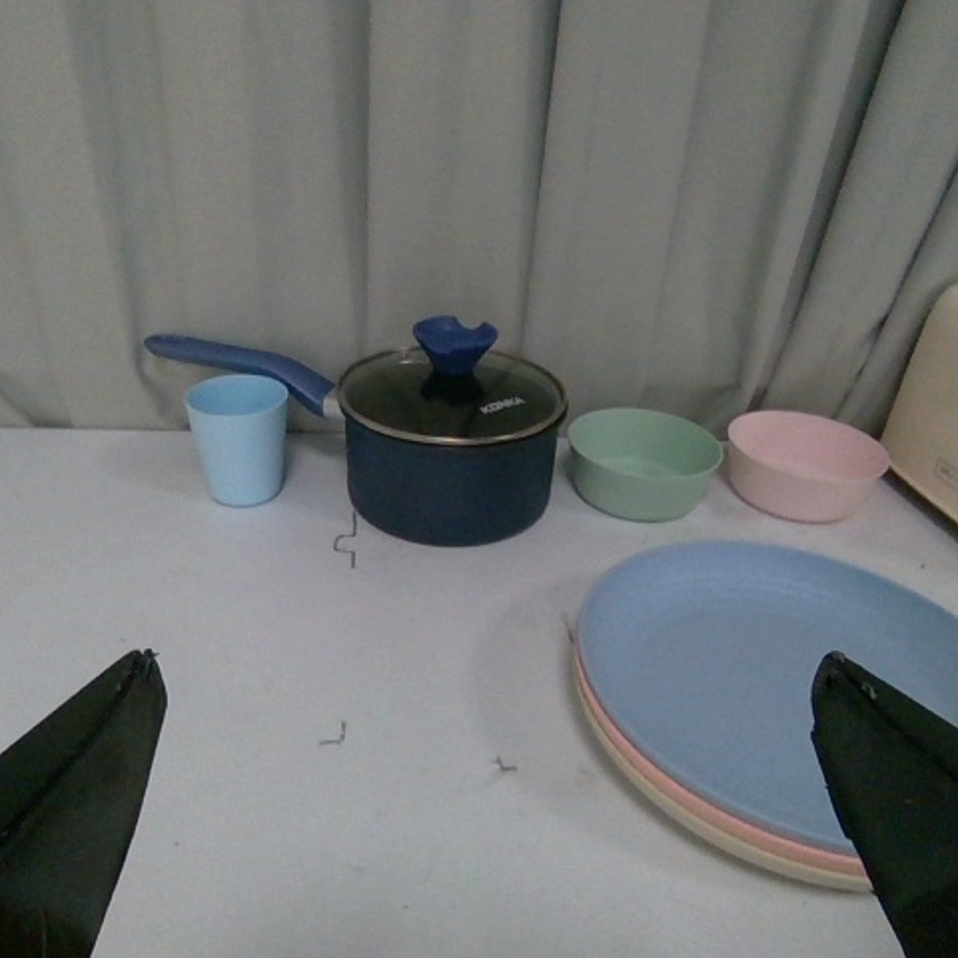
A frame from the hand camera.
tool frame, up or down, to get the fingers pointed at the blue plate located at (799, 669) down
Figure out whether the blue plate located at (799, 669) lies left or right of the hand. right
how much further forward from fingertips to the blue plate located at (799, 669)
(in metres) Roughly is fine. 0.27
